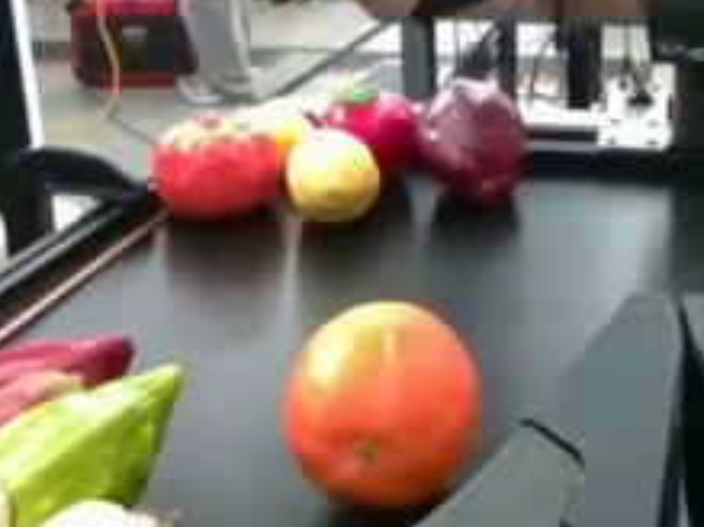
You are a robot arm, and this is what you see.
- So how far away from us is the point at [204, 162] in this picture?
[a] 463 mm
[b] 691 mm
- b
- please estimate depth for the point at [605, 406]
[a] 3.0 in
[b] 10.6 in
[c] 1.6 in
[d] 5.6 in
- a
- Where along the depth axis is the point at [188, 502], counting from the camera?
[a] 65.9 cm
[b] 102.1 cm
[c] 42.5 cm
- c
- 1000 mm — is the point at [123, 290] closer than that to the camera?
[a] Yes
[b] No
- a
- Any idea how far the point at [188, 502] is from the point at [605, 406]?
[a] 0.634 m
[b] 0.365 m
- b
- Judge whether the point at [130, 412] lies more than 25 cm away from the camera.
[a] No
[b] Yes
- b
